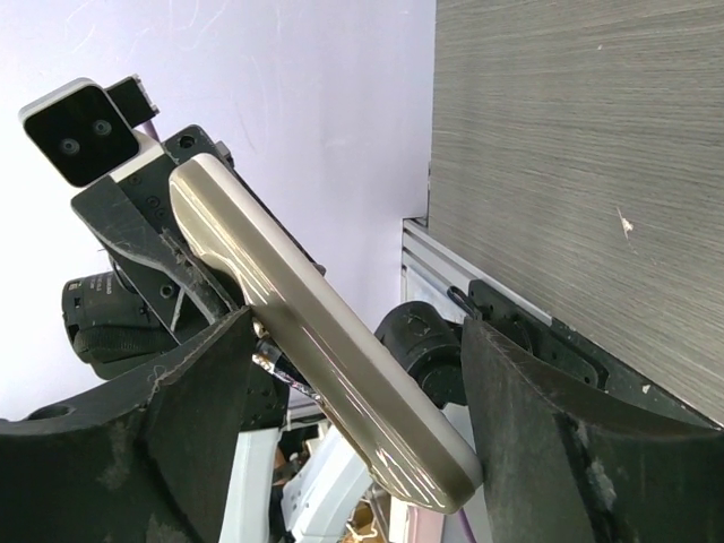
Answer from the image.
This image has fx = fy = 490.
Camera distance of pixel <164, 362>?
11 cm
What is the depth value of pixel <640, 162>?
32 cm
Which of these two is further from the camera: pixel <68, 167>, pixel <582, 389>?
pixel <68, 167>
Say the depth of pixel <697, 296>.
29 cm
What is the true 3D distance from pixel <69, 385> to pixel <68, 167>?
52 cm
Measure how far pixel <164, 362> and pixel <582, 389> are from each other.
8 cm
